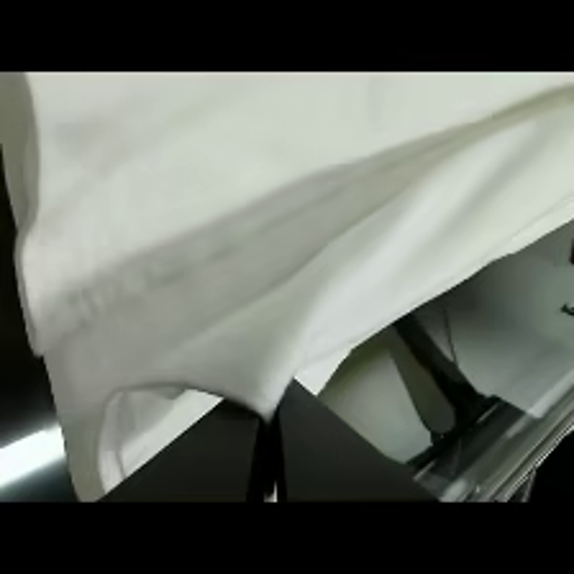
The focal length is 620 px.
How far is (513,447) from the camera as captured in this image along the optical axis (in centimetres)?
70.7

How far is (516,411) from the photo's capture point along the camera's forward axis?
2.219 feet

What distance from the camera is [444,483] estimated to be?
0.61 meters

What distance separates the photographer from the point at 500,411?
64.4cm

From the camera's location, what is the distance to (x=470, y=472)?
64.9 cm

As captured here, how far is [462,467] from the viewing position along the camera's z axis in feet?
2.06

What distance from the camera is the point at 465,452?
61.9 cm

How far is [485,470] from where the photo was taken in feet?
2.21
